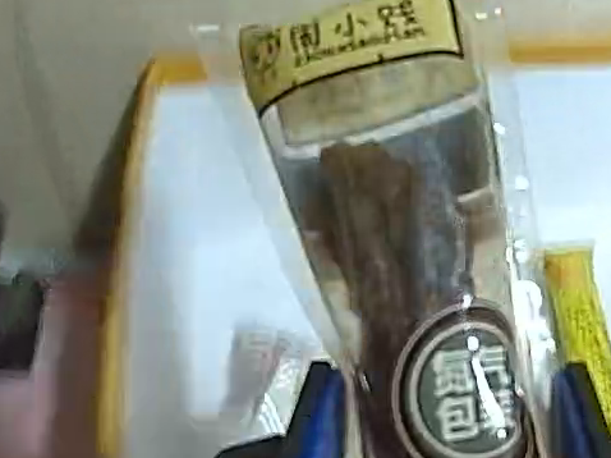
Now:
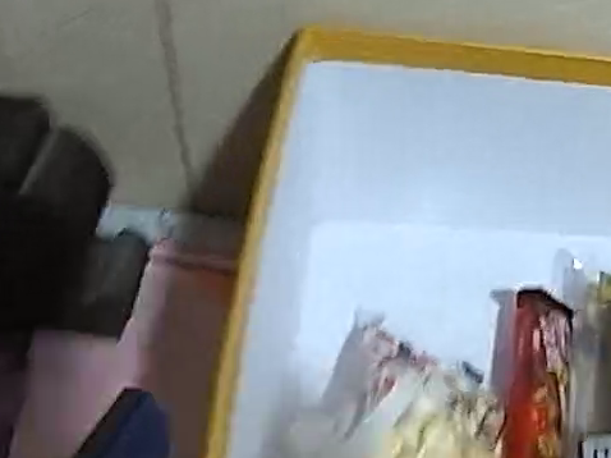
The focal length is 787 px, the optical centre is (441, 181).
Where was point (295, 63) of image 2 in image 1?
[147, 95]
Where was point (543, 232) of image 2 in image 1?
hidden
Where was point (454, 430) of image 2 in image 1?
hidden
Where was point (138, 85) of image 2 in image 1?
[16, 135]
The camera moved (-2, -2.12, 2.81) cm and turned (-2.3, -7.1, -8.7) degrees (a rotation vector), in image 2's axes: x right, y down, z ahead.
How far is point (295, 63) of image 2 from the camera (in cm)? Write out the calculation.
Match in image 1: (147, 95)
Lens distortion: too large to triangulate
Estimated depth ~ 29.2 cm
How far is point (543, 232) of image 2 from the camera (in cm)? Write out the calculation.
Match in image 1: hidden, so can't triangulate
Estimated depth ~ 39.0 cm
